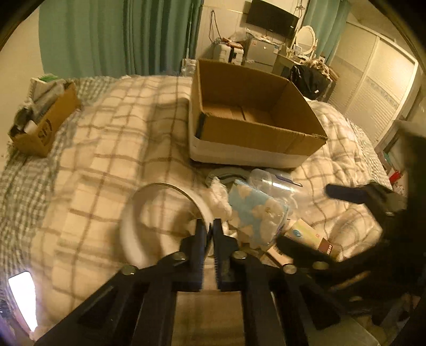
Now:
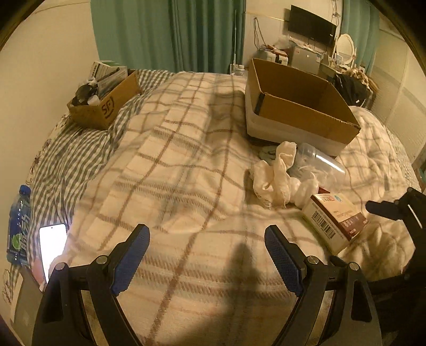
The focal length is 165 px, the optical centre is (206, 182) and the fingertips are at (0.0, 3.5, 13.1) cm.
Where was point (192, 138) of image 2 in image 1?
[125, 179]
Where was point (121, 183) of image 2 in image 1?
[61, 252]
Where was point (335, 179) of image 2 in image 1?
[296, 203]
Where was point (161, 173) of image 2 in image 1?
[97, 231]
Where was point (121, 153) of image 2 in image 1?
[55, 205]
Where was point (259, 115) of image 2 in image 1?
[201, 139]
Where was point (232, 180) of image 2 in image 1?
[171, 231]
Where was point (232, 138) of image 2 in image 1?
[170, 170]
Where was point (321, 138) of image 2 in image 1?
[279, 154]
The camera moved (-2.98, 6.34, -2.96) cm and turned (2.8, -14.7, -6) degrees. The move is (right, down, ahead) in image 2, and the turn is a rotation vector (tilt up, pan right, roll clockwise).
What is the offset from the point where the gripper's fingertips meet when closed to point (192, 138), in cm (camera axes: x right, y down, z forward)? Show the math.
Same point in image 1: (125, 179)
Lens distortion: small
With the camera's turn undone = (125, 179) rotated by (-2.8, 14.7, 6) degrees = (173, 181)
Disparity in y = 181 - 138 = 43 px
Pixels from centre = 181 - 182 = -1 px
Depth = (focal length * move down - pixels from centre * move ahead) / disparity = (165 * 6.34 - (-1) * (-2.96)) / 43 = (1046.1 - 2.96) / 43 = 1043.14 / 43 = 24.3 cm
Right of the camera ~ -2.1 cm
Down from the camera ~ -6.7 cm
From the fingertips = (right, down, depth) - fingertips = (-2.1, -6.7, 24.3) - (0.0, 3.5, 13.1) = (-2.1, -10.2, 11.2) cm
Between the fingers? no
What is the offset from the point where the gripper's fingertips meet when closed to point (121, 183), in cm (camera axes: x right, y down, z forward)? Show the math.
Same point in image 1: (61, 252)
Lens distortion: too large to triangulate
Estimated depth ~ 17.5 cm
Right of the camera ~ -10.1 cm
Down from the camera ~ 0.1 cm
From the fingertips = (right, down, depth) - fingertips = (-10.1, 0.1, 17.5) - (0.0, 3.5, 13.1) = (-10.1, -3.4, 4.4) cm
Between the fingers? no
